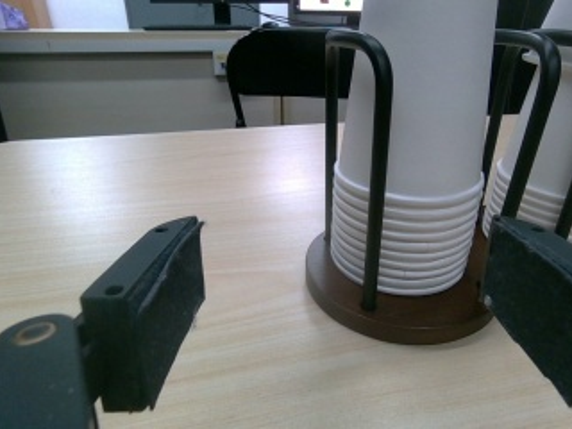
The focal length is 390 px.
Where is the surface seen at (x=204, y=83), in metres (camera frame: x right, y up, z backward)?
(-0.303, 0.492, -1.468)

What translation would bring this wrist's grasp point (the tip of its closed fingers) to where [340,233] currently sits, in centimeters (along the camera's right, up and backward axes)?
(1.4, -0.2, -8.9)

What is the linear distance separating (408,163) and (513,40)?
7.5 centimetres

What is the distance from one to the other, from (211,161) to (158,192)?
0.271 feet

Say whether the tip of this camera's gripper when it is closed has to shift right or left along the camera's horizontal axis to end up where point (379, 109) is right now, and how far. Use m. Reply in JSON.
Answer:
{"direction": "right", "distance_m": 0.020}

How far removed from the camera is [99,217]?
30.2cm

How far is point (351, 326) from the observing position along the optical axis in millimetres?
186

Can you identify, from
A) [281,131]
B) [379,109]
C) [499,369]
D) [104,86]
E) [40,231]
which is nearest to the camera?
[379,109]

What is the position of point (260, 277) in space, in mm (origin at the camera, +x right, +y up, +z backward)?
(-15, -37, -228)

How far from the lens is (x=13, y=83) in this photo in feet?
4.434

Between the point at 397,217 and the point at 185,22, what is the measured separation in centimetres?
183.7

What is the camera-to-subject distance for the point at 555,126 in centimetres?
18.6

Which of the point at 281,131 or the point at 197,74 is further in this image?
the point at 197,74

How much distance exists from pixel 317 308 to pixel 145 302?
147 millimetres

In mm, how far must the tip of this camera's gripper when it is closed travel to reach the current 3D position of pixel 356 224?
77

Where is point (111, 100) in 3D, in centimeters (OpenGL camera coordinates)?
(-63.1, 41.2, -143.4)

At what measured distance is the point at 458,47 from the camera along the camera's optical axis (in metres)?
0.146

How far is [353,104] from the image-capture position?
0.176 m

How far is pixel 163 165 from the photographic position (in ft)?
1.316

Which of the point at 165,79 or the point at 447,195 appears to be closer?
the point at 447,195

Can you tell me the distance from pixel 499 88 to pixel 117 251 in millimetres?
257

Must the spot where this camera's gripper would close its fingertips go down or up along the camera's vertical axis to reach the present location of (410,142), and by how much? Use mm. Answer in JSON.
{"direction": "up", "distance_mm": 38}

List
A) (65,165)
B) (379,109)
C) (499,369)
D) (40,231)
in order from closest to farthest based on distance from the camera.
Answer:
(379,109), (499,369), (40,231), (65,165)

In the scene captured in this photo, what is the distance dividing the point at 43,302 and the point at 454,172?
0.219m

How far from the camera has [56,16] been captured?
12.118 ft

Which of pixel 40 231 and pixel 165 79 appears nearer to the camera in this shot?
pixel 40 231

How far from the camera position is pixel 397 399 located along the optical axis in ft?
0.501
